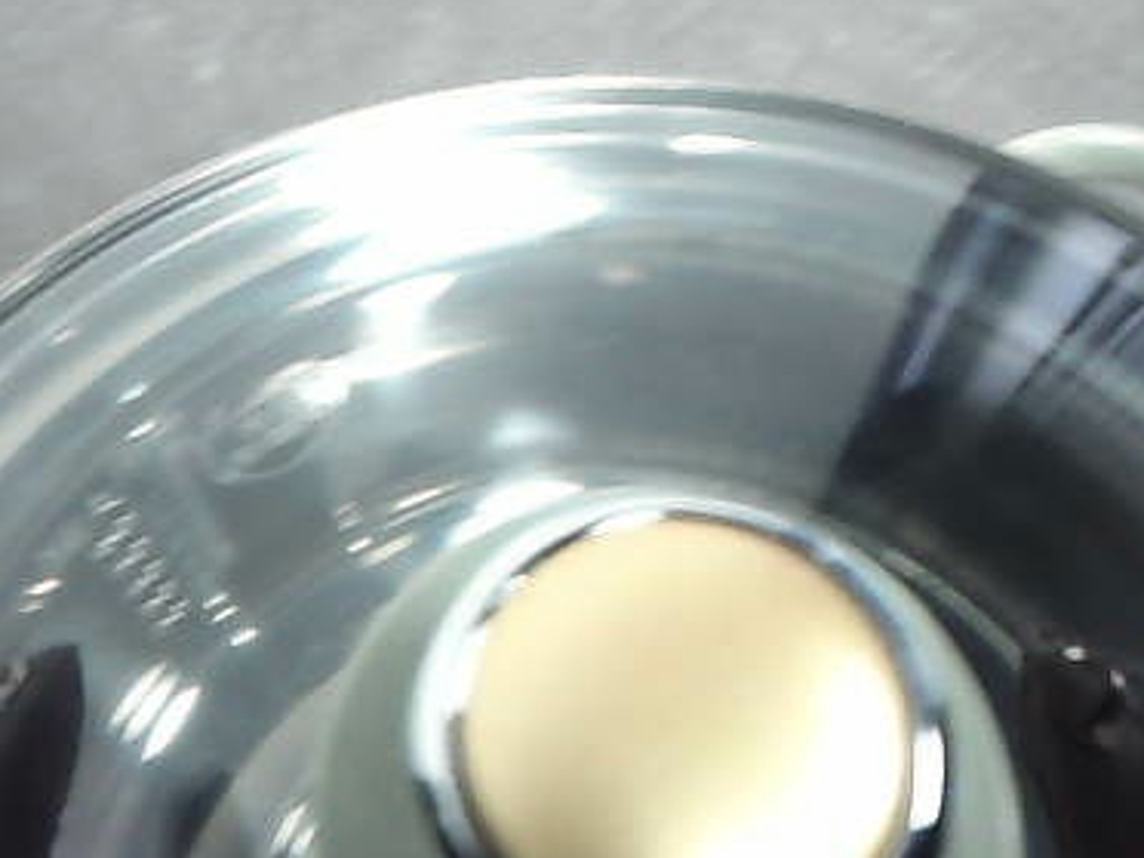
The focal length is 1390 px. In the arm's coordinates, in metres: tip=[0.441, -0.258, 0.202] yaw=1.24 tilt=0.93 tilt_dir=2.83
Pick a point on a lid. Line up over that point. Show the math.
Lid: at (416, 324)
Spot straight below the gripper: (557, 684)
Gap right in the image ≈ -0.024 m
Gap up in the image ≈ 0.084 m
Image right, in the arm's axes = (cos(yaw), sin(yaw)) = (cos(1.24), sin(1.24)) = (0.325, 0.946)
Image up, in the arm's axes = (-sin(yaw), cos(yaw)) = (-0.946, 0.325)
Move = gap right × image right + gap up × image up = -0.024 × (0.325, 0.946) + 0.084 × (-0.946, 0.325) = (-0.087, 0.005) m
New position = tip + move = (0.441, -0.258) + (-0.087, 0.005) = (0.354, -0.253) m
Length of the move = √((-0.087)² + 0.005²) = 0.087 m
Already lined up (within 0.02 m)? 0.087 ≥ 0.02, so no
